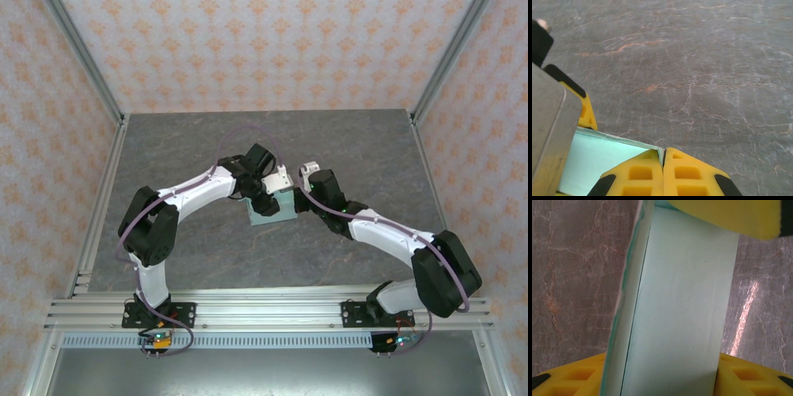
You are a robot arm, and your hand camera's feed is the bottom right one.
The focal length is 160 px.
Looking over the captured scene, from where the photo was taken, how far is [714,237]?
0.07m

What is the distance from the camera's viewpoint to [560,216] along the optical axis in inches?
6.86

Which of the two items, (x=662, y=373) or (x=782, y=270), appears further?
(x=782, y=270)

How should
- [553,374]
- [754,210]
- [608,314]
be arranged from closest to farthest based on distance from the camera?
1. [754,210]
2. [553,374]
3. [608,314]

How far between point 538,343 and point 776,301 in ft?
0.86

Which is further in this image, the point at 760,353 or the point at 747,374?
the point at 760,353

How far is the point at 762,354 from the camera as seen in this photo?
173mm

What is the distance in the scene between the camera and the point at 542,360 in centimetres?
16.9

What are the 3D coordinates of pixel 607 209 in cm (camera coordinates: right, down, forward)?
(-5.9, -9.8, 17.5)

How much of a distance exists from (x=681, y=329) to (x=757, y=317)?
0.477 ft

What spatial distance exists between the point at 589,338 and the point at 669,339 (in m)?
0.13

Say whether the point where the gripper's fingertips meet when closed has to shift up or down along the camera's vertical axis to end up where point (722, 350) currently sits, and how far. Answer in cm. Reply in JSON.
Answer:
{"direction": "down", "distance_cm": 2.2}

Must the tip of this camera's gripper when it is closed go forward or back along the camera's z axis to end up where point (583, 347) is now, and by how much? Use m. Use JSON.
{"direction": "forward", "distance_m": 0.077}

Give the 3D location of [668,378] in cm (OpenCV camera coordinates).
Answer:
(0.3, 3.3, 6.6)

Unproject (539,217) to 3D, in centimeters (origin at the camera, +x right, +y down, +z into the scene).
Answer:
(-13.2, -8.8, 17.4)

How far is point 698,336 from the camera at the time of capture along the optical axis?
6.7cm

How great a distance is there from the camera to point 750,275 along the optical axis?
175 millimetres

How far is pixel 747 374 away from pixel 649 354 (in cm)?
4.4

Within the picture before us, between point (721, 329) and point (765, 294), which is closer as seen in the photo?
point (721, 329)

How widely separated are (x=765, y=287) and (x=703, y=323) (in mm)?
147

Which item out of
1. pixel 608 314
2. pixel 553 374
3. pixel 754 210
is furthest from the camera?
pixel 608 314

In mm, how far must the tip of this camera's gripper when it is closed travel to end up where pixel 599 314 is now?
104

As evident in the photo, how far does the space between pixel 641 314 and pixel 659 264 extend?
0.071ft

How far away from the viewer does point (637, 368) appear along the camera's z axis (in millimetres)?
65

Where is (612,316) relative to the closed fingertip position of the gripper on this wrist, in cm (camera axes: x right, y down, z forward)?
(-5.3, -1.6, 7.8)

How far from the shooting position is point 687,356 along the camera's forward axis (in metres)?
0.07

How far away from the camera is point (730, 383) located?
58mm
